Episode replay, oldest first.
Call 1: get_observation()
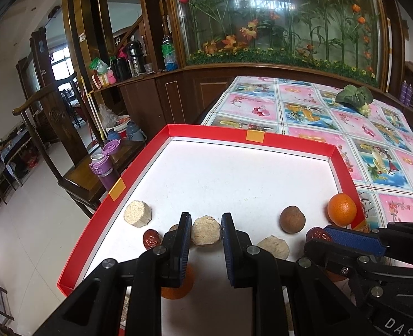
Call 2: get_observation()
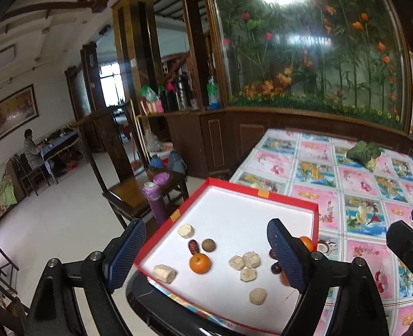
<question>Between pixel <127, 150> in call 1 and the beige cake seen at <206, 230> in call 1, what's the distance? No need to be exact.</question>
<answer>The real-world distance between pixel <127, 150> in call 1 and the beige cake seen at <206, 230> in call 1 is approximately 79 cm.</answer>
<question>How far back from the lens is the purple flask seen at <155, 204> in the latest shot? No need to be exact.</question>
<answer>Relative to the camera, the purple flask seen at <155, 204> in the latest shot sits at a depth of 63 cm.</answer>
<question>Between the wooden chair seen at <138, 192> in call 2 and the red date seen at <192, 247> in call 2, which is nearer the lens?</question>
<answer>The nearer to the camera, of the red date seen at <192, 247> in call 2 and the wooden chair seen at <138, 192> in call 2, is the red date.</answer>
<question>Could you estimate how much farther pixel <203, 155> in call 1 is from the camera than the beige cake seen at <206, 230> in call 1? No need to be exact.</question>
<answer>Taking the beige cake seen at <206, 230> in call 1 as the reference, pixel <203, 155> in call 1 is farther away by 12 cm.</answer>
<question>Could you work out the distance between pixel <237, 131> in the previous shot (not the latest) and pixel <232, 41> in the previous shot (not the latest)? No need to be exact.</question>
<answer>The Euclidean distance from pixel <237, 131> in the previous shot (not the latest) to pixel <232, 41> in the previous shot (not the latest) measures 123 cm.</answer>
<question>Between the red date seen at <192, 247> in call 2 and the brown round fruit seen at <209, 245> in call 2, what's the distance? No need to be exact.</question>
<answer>From the red date seen at <192, 247> in call 2 to the brown round fruit seen at <209, 245> in call 2 it is 3 cm.</answer>
